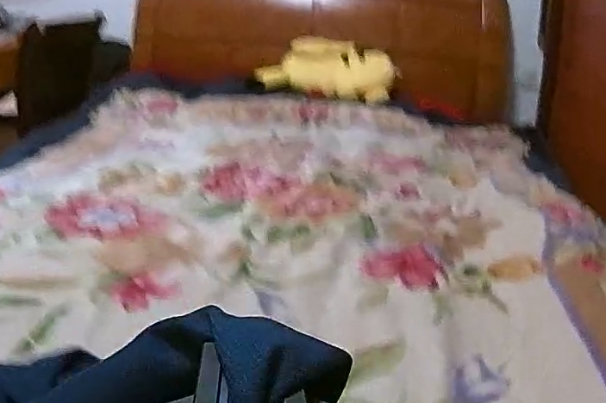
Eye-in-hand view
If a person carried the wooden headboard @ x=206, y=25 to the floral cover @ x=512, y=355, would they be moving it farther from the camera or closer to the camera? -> closer
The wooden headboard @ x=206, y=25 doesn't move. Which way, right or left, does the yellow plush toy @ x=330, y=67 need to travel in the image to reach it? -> left
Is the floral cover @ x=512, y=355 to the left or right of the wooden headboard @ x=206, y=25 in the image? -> right
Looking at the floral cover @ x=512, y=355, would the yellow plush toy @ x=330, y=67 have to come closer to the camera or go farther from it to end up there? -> closer
